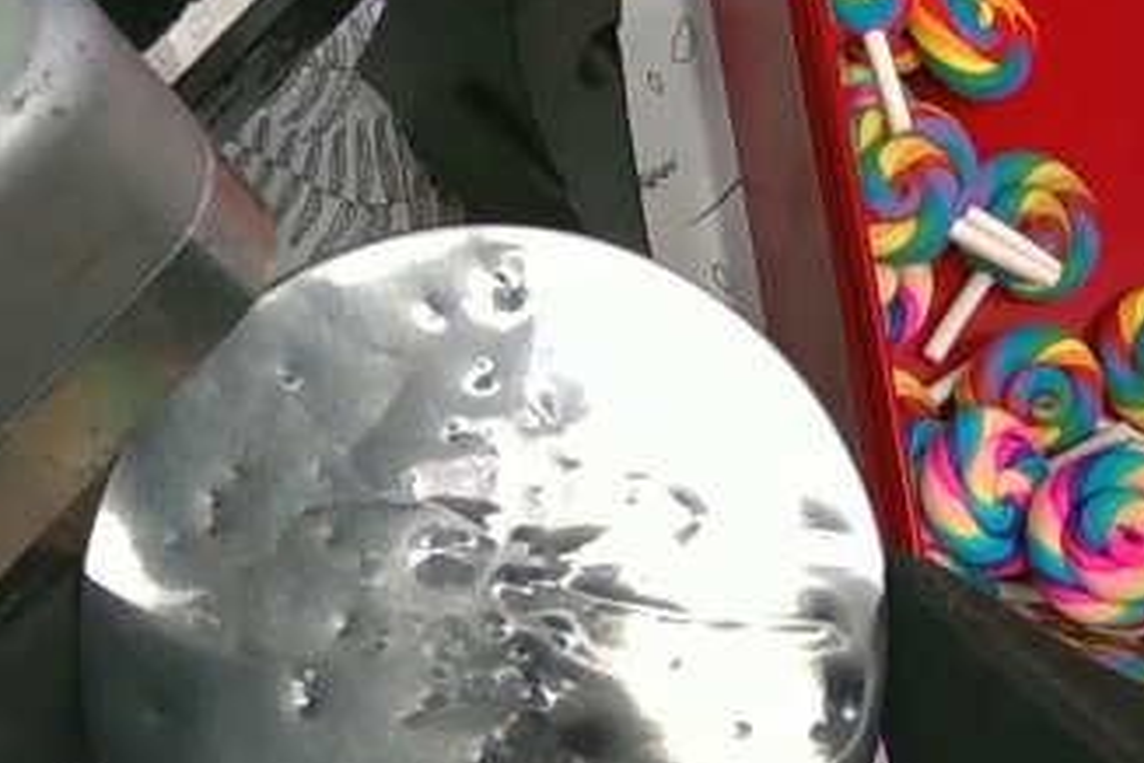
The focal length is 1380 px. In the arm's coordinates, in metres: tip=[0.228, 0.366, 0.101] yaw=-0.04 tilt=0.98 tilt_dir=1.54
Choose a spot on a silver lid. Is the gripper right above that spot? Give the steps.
Silver lid: at (481, 624)
Where the gripper would land: (488, 591)
Gap right in the image ≈ -0.001 m
Gap up in the image ≈ -0.003 m
Image right, in the arm's axes = (cos(yaw), sin(yaw)) = (cos(-0.04), sin(-0.04)) = (0.999, -0.040)
Image up, in the arm's axes = (-sin(yaw), cos(yaw)) = (0.040, 0.999)
Move = gap right × image right + gap up × image up = -0.001 × (0.999, -0.040) + (-0.003) × (0.040, 0.999) = (-0.001, -0.003) m
New position = tip + move = (0.228, 0.366) + (-0.001, -0.003) = (0.227, 0.363) m
Length of the move = √((-0.001)² + (-0.003)²) = 0.003 m
Lined up (within 0.02 m)? 0.003 < 0.02, so yes
